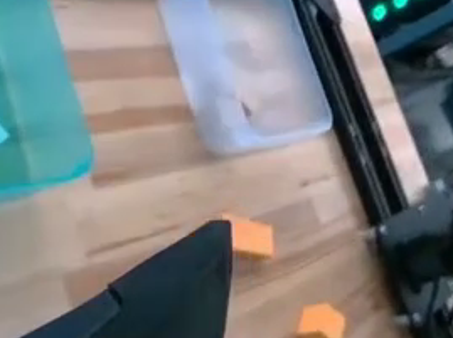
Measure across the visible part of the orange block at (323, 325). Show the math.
True size ≈ 4.4 cm
Endpoints: (298, 325), (346, 325)
Size in pixels = 346 − 298 = 48 px
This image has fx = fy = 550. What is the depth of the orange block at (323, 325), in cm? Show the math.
Distance = focal length × true size / size in pixels = 550 × 4.4 / 48 = 50.4 cm
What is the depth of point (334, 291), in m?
0.570
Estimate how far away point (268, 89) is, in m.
0.586
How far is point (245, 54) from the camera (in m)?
0.576
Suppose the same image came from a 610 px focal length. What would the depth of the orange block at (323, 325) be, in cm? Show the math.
Distance = focal length × true size / size in pixels = 610 × 4.4 / 48 = 55.9 cm
